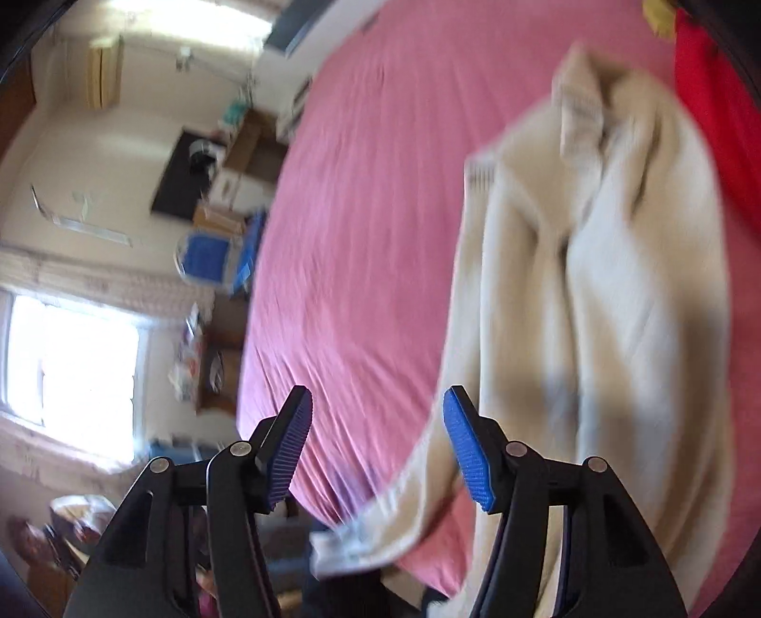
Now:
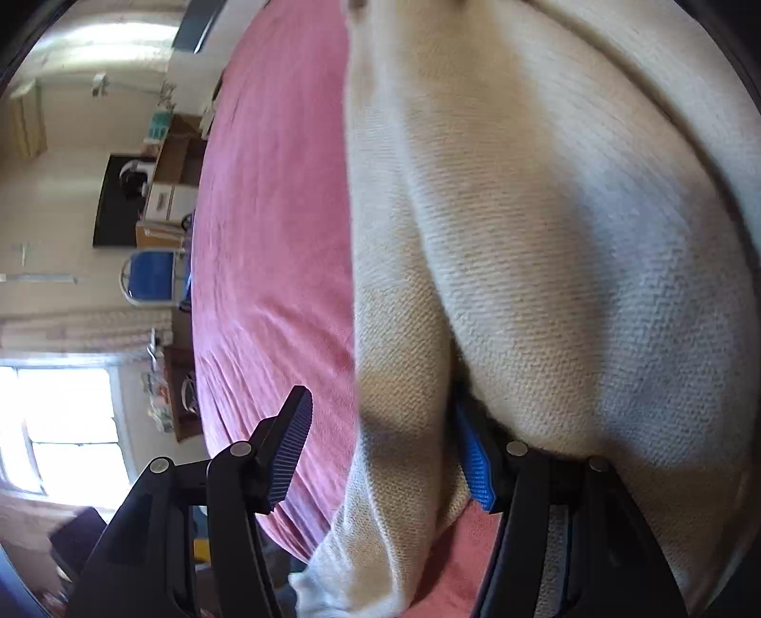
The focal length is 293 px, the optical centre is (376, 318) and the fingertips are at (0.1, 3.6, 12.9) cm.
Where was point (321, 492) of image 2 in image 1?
[379, 472]
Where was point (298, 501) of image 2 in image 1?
[350, 478]
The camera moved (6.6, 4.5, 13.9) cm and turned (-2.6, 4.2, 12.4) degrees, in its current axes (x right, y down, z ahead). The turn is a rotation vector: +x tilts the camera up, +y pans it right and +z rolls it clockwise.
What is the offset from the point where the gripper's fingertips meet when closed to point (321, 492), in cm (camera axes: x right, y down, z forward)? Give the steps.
Same point in image 1: (379, 472)
Lens distortion: too large to triangulate
Estimated depth ≈ 19.1 cm
Right of the camera ≈ -4.2 cm
Down from the camera ≈ 13.1 cm
Offset = (right, down, depth) - fingertips = (-4.2, 13.1, 19.1) - (0.1, 3.6, 12.9) = (-4.3, 9.5, 6.2) cm
If I closed now, would that point be between the fingertips? no
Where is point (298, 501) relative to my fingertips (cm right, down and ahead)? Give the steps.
Same point in image 1: (350, 478)
Lens distortion: too large to triangulate
Estimated depth ≈ 21.8 cm
Right of the camera ≈ -7.0 cm
Down from the camera ≈ 16.3 cm
Offset = (right, down, depth) - fingertips = (-7.0, 16.3, 21.8) - (0.1, 3.6, 12.9) = (-7.1, 12.7, 8.9) cm
If I closed now, would that point be between the fingertips? no
